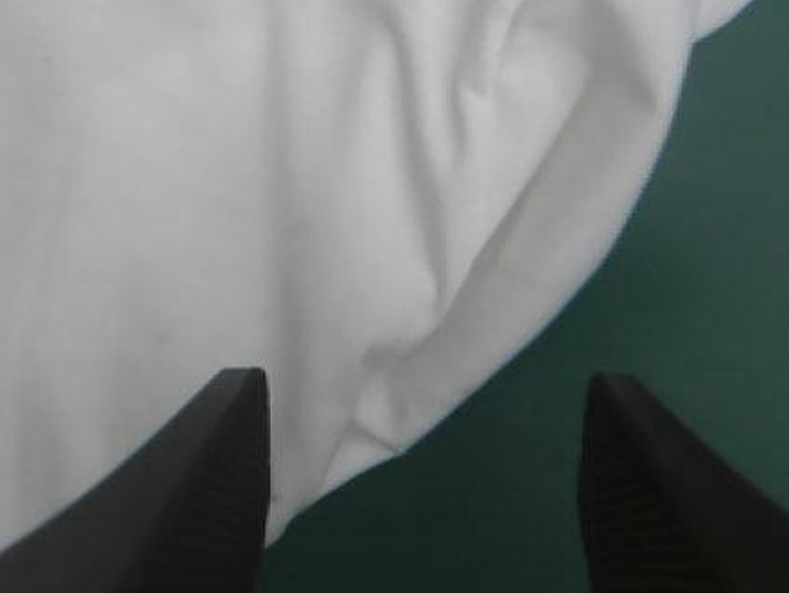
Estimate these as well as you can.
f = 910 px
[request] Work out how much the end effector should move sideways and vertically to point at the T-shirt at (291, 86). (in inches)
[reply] left: 1.0 inches, up: 1.2 inches
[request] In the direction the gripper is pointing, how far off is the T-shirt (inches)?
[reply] approximately 2.9 inches
